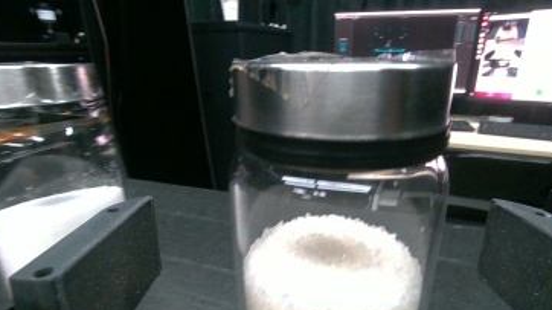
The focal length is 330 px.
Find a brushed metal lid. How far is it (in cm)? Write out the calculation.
Position in the image: (3, 86)
Opposite edges: (34, 63), (34, 106)
Size in the image = 106 - 63 = 43 px
Physical size ≈ 1.7 cm
Depth = focal length * physical size / size in the image = 330 * 1.7 / 43 = 13.0 cm
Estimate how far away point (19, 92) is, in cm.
13.0
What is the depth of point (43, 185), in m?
0.144
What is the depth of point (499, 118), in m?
1.578
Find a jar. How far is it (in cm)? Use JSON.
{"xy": [44, 164], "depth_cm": 14.3}
